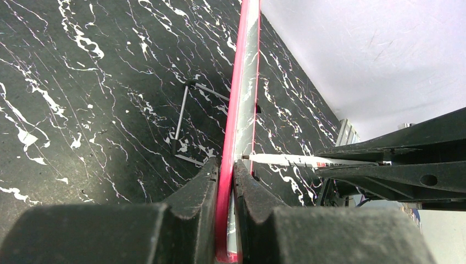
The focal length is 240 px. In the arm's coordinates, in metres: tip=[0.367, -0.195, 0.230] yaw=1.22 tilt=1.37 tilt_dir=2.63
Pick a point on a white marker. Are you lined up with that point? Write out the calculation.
White marker: at (283, 159)
Spot straight below the gripper: (122, 204)
Error right in the image ≈ 0.072 m
Error up in the image ≈ 0.020 m
Image right, in the arm's axes = (cos(yaw), sin(yaw)) = (cos(1.22), sin(1.22)) = (0.344, 0.939)
Image up, in the arm's axes = (-sin(yaw), cos(yaw)) = (-0.939, 0.344)
Move = error right × image right + error up × image up = 0.072 × (0.344, 0.939) + 0.020 × (-0.939, 0.344) = (0.006, 0.074) m
Goal = tip + move = (0.367, -0.195) + (0.006, 0.074) = (0.373, -0.121) m
Distance to move = √(0.006² + 0.074²) = 0.074 m
Lined up (within 0.02 m)? 0.074 ≥ 0.02, so no
